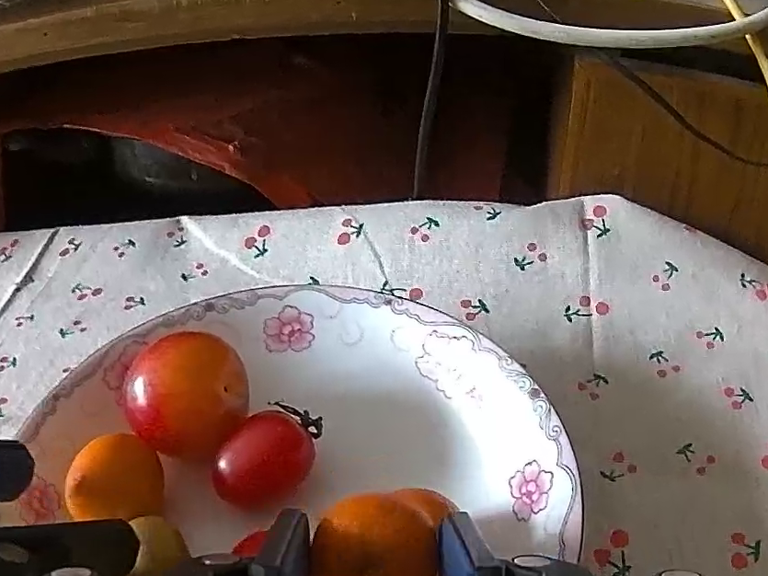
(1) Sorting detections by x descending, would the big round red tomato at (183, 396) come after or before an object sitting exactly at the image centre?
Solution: after
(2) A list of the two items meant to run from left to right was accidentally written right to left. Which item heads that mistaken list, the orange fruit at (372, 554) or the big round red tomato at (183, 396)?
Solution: the orange fruit
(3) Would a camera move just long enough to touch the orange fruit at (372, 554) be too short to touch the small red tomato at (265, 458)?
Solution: yes
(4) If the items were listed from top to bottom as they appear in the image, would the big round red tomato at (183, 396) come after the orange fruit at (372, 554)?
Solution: no
